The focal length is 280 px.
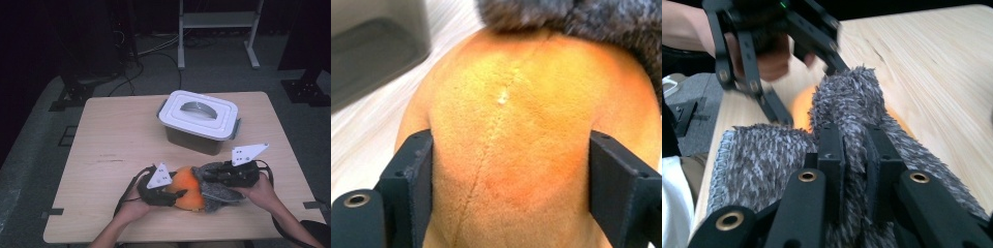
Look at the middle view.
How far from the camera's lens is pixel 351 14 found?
33.7 cm

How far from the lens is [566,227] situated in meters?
0.082

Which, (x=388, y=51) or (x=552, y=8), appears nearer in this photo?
(x=552, y=8)

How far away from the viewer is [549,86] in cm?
8.7

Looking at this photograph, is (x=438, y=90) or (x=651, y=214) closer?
(x=651, y=214)

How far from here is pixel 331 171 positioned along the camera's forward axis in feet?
0.639

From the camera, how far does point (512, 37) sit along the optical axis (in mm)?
98

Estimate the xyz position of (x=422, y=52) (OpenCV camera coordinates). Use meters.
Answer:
(-0.073, -0.071, 0.272)

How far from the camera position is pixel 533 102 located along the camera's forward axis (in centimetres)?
8.5

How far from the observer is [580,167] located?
0.085 metres

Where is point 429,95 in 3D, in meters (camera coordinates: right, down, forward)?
(-0.024, -0.010, 0.099)

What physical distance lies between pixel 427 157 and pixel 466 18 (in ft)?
0.892

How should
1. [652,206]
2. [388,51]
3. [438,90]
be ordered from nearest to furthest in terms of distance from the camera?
1. [652,206]
2. [438,90]
3. [388,51]

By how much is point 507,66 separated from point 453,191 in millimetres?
43

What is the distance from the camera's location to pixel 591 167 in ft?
0.283

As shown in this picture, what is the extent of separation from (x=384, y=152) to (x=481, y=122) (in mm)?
145

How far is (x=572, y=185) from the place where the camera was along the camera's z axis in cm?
8.3

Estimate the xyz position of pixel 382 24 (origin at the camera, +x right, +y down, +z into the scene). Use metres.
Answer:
(-0.133, -0.116, 0.317)

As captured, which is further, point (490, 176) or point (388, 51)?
point (388, 51)

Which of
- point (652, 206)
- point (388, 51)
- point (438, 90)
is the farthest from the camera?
point (388, 51)

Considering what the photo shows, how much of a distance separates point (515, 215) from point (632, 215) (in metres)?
0.029

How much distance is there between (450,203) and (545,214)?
1.10 inches

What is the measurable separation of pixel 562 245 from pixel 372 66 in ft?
0.827
